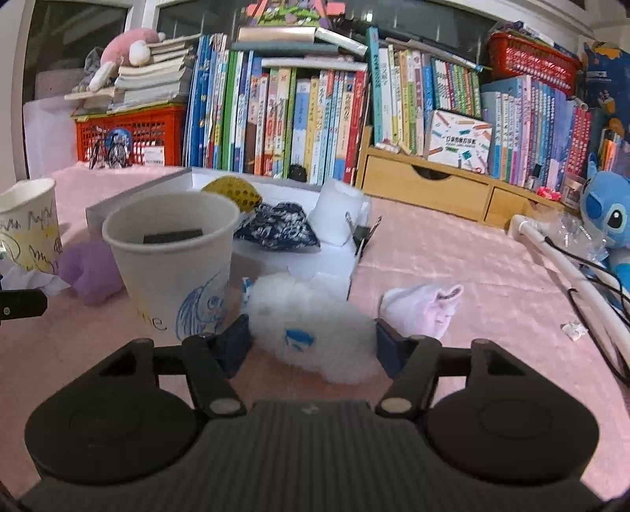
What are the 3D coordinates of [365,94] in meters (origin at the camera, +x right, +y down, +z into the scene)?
(0.096, -0.281, 0.465)

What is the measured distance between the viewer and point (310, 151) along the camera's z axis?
0.55 metres

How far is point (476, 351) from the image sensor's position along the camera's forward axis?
0.255 feet

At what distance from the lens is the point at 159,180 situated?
37.6cm

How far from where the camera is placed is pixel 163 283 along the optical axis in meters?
0.12

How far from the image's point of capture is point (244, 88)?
50.3 cm

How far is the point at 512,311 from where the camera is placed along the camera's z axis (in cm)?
24.2

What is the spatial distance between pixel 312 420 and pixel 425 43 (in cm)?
62.2

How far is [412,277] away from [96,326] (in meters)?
0.29

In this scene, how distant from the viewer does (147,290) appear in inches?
5.03

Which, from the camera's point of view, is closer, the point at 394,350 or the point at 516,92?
the point at 394,350

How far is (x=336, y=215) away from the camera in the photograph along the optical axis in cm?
29.0

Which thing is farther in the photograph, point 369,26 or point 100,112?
point 100,112

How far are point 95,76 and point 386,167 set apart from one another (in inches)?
26.15

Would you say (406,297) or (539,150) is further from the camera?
(539,150)

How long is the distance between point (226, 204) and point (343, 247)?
149mm

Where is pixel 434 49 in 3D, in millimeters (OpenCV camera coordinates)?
(232, -383, 422)
